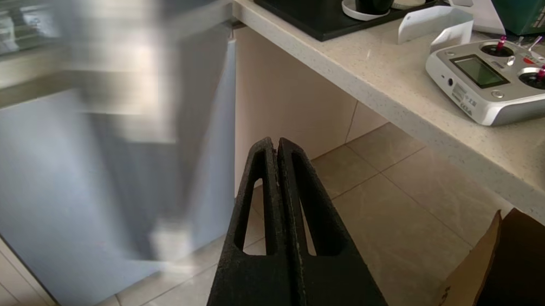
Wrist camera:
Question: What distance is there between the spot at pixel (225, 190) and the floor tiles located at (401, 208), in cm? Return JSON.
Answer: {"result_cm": 79.9}

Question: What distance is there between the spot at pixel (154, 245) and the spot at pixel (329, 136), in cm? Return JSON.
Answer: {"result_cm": 83.1}

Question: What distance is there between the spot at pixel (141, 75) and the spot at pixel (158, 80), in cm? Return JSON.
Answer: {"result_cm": 4.2}

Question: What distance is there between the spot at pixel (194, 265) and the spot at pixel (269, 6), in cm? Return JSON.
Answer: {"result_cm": 91.3}

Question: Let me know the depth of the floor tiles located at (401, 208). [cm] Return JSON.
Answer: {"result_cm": 151.5}

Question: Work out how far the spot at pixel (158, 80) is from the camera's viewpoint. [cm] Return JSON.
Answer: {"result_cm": 74.5}

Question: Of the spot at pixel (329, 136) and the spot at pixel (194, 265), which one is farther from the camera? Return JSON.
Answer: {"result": "spot at pixel (329, 136)"}

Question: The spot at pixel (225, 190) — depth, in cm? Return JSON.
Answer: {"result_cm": 113.9}

